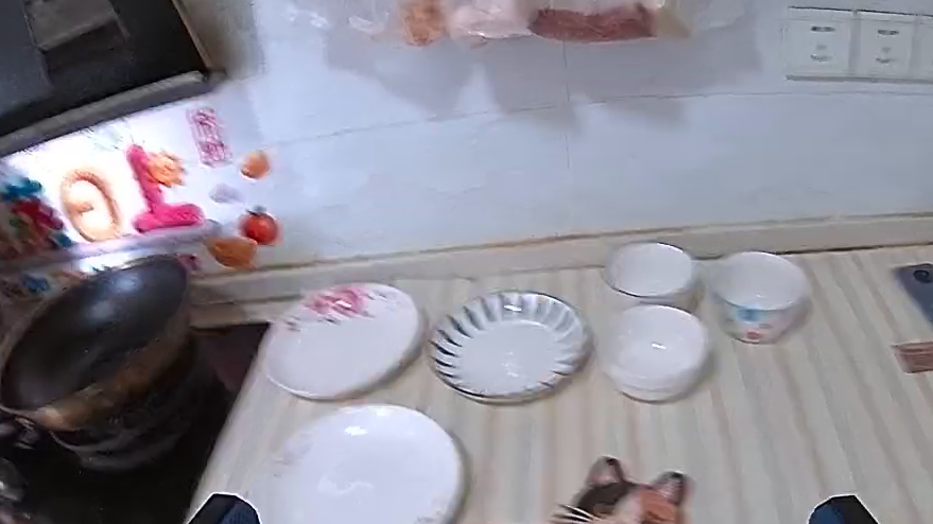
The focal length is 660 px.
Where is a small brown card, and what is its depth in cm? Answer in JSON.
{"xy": [918, 354], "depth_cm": 66.5}
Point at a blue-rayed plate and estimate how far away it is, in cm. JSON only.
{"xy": [512, 345], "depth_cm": 76.5}
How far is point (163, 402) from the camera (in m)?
0.657
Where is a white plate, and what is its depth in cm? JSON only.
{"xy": [364, 484], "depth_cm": 62.1}
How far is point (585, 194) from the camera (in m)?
0.814
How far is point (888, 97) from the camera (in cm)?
70.5
